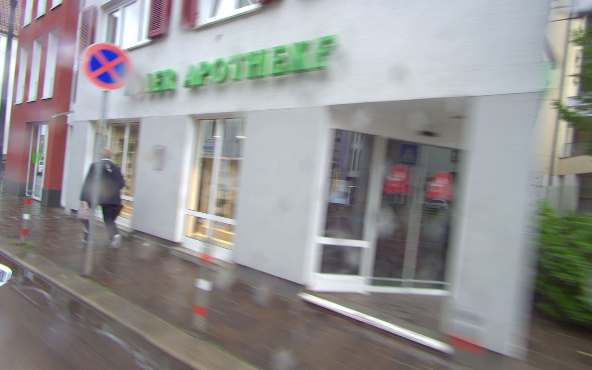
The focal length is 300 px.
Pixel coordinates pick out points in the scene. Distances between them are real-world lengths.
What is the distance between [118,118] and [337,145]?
18.4ft

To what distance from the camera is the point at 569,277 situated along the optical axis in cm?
377

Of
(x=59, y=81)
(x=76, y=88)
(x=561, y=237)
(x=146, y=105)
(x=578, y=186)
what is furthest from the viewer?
(x=578, y=186)

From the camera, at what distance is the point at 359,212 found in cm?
737

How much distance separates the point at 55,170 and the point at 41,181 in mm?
1178

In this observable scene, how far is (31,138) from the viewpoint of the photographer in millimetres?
10388

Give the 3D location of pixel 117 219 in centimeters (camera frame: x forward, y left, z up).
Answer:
(586, 347, -48)

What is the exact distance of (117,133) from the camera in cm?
842

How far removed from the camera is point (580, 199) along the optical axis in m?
14.3

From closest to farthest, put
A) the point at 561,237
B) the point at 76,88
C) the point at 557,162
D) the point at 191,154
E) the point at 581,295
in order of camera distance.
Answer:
the point at 581,295
the point at 561,237
the point at 191,154
the point at 76,88
the point at 557,162

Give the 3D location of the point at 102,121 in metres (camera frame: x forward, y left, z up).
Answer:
(7.29, 4.67, 1.66)

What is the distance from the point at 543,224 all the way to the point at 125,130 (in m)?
8.18

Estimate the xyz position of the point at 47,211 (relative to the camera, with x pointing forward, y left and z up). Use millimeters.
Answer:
(8619, 7095, -492)

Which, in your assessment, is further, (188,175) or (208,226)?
(188,175)

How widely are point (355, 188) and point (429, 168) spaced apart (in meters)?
2.18

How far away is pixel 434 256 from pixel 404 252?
211cm

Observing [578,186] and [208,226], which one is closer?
[208,226]

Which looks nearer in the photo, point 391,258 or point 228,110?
point 228,110

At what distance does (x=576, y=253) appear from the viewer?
3.84 meters

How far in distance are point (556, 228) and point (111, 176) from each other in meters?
7.16

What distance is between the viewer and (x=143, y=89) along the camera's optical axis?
19.5 feet

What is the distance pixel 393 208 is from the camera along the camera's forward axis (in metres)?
6.78

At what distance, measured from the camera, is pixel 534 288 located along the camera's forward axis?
405 cm
